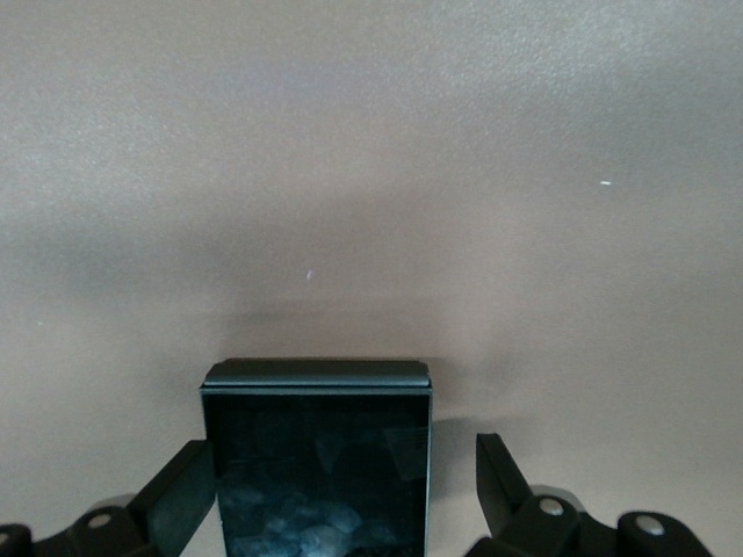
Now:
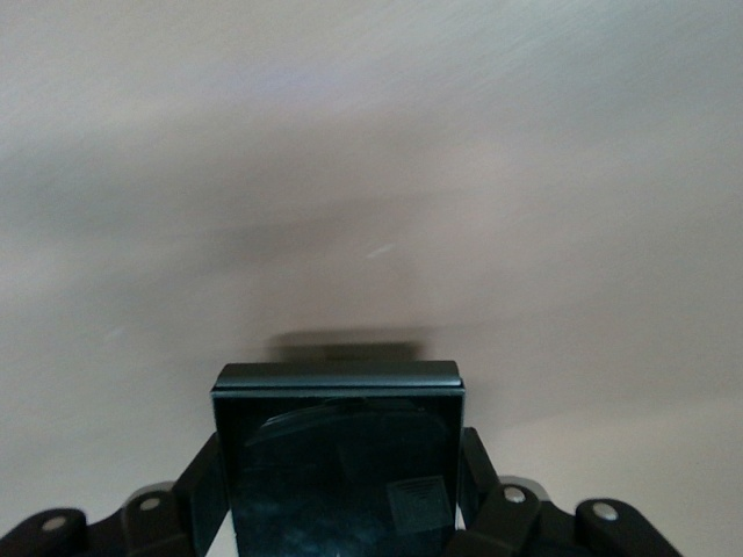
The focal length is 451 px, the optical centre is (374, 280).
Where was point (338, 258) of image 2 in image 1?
[575, 186]
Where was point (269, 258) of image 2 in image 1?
[501, 186]
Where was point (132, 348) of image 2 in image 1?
[337, 291]
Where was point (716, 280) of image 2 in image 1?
out of view
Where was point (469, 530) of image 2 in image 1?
on the gripper
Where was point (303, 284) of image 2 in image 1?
[533, 217]
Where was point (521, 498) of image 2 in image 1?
on the gripper
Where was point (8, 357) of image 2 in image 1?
[205, 299]
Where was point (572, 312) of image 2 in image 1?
out of view
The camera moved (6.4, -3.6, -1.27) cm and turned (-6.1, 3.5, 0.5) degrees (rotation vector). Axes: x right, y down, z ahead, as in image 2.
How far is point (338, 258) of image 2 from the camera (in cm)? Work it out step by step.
In image 1: (575, 186)
Lens distortion: small
Without the rotation = (575, 186) rotated by (6.1, -3.5, -0.5) degrees = (547, 136)
Shift in x = 547 - 338 = 209 px
Pixels from centre = 547 - 374 = 173 px
Depth = (focal length · move right - pixels from centre · move ahead) / shift = (451 · 6.4 - 173 · (-1.27)) / 209 = (2886.4 - (-219.71)) / 209 = 3106.11 / 209 = 14.9 cm
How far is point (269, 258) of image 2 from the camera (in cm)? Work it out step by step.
In image 1: (501, 186)
Lens distortion: small
Without the rotation = (501, 186) rotated by (6.1, -3.5, -0.5) degrees = (474, 135)
Shift in x = 474 - 269 = 205 px
Pixels from centre = 474 - 374 = 100 px
Depth = (focal length · move right - pixels from centre · move ahead) / shift = (451 · 6.4 - 100 · (-1.27)) / 205 = (2886.4 - (-127)) / 205 = 3013.4 / 205 = 14.7 cm
